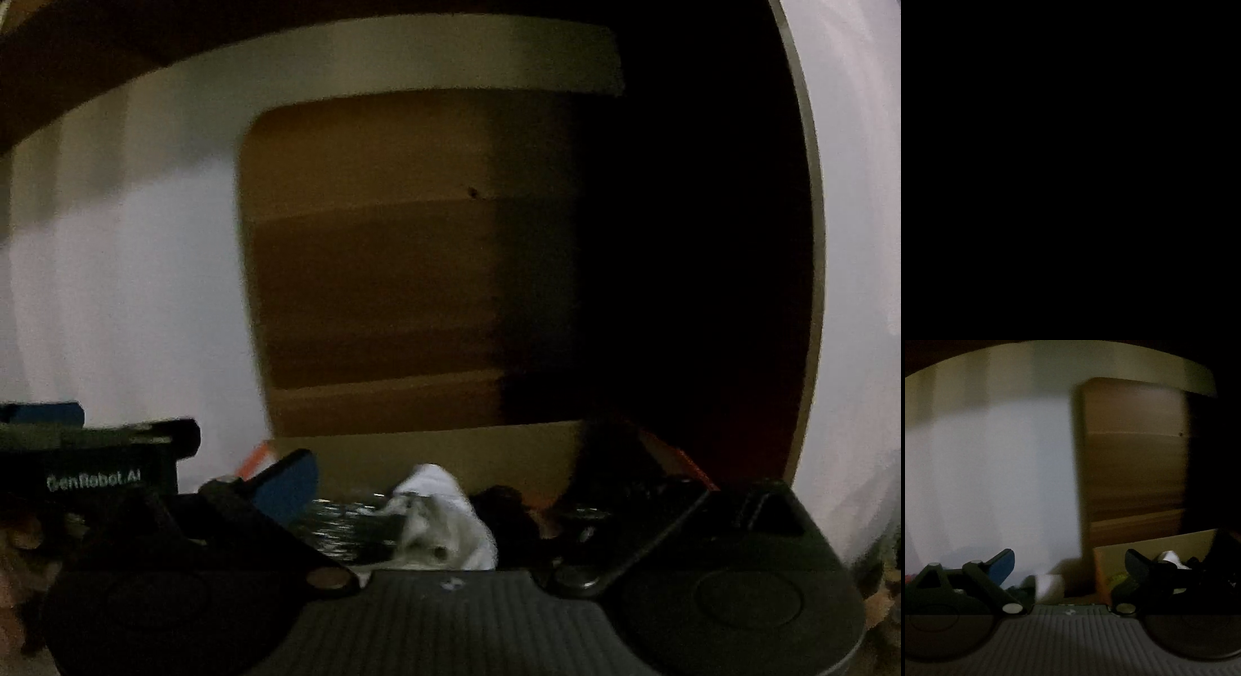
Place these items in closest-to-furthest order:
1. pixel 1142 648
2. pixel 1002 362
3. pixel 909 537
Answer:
pixel 1142 648 < pixel 1002 362 < pixel 909 537

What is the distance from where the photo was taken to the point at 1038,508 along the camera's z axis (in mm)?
311

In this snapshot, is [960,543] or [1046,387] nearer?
[1046,387]

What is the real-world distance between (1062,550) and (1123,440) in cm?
21.4

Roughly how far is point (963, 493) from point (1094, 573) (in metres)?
0.28

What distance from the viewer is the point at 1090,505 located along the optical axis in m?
0.31

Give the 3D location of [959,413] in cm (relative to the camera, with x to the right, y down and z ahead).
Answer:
(-18.3, -15.4, 24.5)

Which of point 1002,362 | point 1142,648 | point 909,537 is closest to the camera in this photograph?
point 1142,648

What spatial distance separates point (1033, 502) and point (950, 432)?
188 millimetres

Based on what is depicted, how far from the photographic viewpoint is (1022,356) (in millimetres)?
228

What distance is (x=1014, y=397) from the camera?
0.25m

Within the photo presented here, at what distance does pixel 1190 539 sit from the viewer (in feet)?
0.96

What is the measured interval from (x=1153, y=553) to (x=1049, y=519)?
0.604ft

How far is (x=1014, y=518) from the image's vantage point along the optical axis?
0.31 meters

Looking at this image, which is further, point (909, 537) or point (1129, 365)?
point (909, 537)

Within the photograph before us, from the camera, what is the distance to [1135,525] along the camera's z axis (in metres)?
0.32

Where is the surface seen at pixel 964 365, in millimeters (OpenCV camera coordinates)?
(-179, -238, 216)

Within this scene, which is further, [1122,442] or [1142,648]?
[1122,442]

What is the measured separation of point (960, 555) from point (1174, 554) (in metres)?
0.40

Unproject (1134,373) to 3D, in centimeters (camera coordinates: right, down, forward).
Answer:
(10.5, -22.6, 25.6)

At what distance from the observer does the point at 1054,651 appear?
0.04 meters

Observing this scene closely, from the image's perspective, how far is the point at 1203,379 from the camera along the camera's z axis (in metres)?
0.26

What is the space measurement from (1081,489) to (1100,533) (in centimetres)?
8.0
